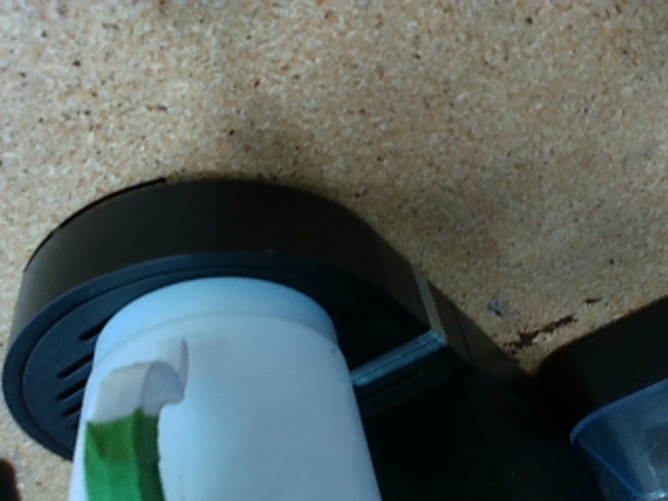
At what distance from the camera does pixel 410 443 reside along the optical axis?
0.668 feet

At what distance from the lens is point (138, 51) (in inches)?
5.57

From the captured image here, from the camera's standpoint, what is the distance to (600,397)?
0.243 metres

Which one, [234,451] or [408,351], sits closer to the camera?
[234,451]

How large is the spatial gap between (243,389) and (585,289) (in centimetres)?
14.9

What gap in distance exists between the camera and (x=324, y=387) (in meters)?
0.147

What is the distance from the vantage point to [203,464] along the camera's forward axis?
0.123 m

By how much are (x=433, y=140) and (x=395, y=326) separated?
5.3 cm

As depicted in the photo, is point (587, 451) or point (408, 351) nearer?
point (408, 351)

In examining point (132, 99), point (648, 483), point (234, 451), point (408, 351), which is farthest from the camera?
point (648, 483)

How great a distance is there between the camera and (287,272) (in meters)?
0.157

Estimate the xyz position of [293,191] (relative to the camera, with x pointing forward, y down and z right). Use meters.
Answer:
(0.171, -0.016, -0.014)

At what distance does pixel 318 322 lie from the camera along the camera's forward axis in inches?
6.37

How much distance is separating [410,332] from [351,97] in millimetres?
69

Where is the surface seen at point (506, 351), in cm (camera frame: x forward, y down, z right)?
(25.7, 4.1, 6.5)

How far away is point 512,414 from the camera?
0.212m

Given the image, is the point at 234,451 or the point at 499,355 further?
the point at 499,355

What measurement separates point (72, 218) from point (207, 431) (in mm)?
77

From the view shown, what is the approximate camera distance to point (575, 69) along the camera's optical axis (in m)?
0.164

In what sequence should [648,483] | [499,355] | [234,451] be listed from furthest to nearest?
1. [648,483]
2. [499,355]
3. [234,451]

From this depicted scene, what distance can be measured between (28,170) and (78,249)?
2.3 cm

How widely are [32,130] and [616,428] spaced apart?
8.84 inches

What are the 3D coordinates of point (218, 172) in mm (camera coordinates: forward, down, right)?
(168, -20, -33)
